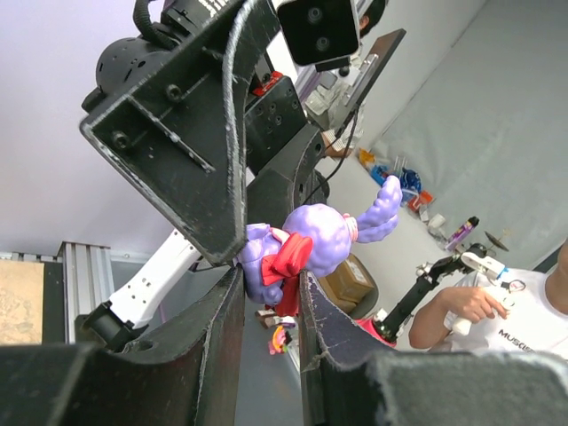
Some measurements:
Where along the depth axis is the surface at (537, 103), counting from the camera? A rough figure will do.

About 213 cm.

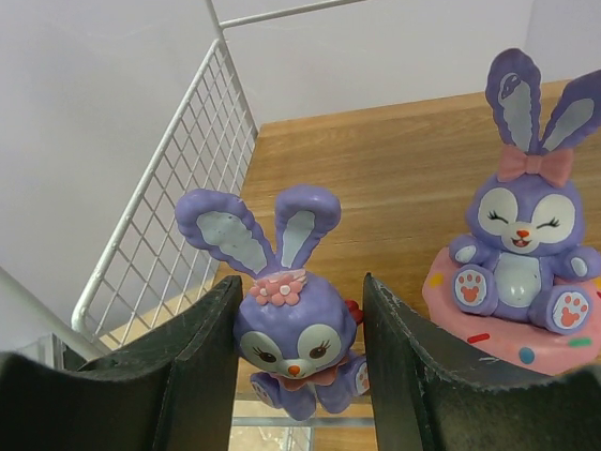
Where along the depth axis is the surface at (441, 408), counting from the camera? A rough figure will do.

About 6 cm.

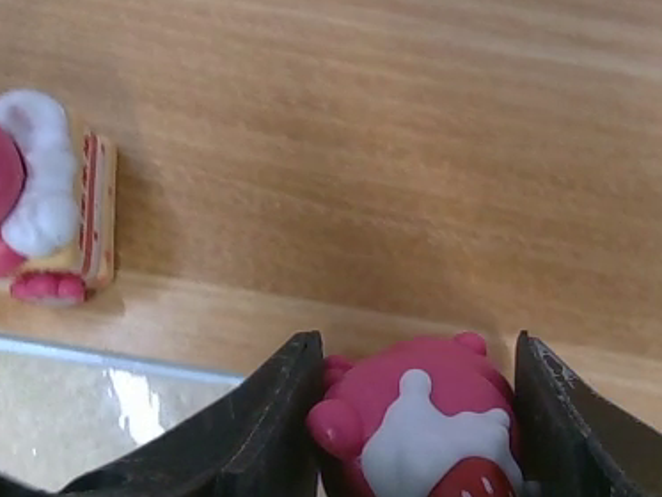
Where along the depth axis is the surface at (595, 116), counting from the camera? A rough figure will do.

About 18 cm.

